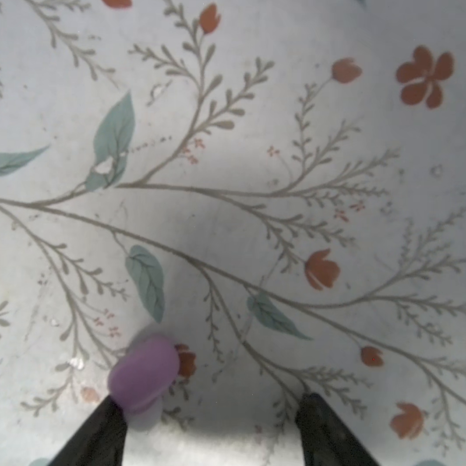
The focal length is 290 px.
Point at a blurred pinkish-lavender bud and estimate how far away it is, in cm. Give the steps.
Position in the image: (144, 373)
Endpoints: (125, 354), (164, 393)
Apparent size = sqrt((164 - 125)^2 + (393 - 354)^2) = 55 px
True size ≈ 1.6 cm
Depth = focal length * true size / apparent size = 290 * 1.6 / 55 = 8.4 cm
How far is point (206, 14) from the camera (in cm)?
8.4
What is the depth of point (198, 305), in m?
0.092
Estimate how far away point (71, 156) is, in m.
0.088
